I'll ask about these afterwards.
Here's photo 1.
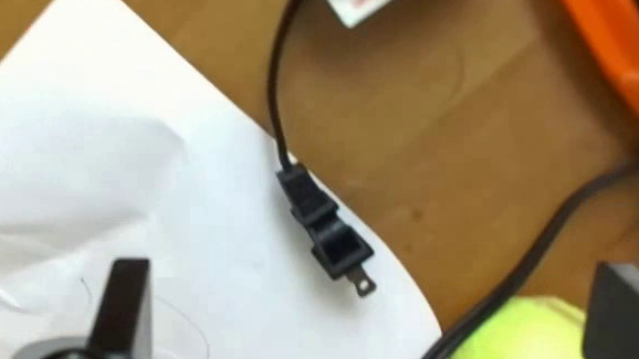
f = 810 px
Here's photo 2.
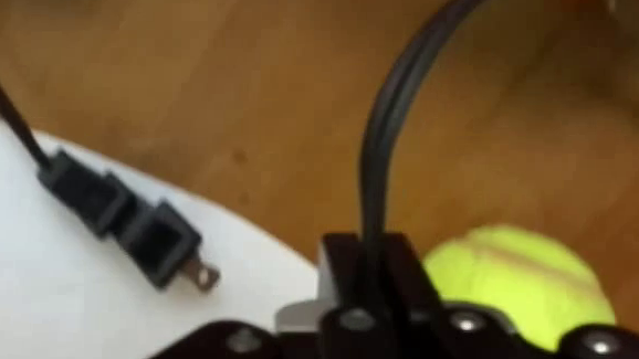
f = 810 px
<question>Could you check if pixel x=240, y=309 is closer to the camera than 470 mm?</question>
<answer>Yes.</answer>
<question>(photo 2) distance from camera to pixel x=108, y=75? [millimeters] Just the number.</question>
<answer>203</answer>
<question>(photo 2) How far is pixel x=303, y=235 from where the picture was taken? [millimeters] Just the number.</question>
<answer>253</answer>
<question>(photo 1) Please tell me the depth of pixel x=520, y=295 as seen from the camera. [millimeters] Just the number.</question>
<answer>332</answer>
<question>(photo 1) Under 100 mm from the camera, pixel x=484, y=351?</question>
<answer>No.</answer>
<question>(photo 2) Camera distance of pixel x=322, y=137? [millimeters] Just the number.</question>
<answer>232</answer>
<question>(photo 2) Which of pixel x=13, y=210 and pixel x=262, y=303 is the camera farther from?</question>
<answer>pixel x=262, y=303</answer>
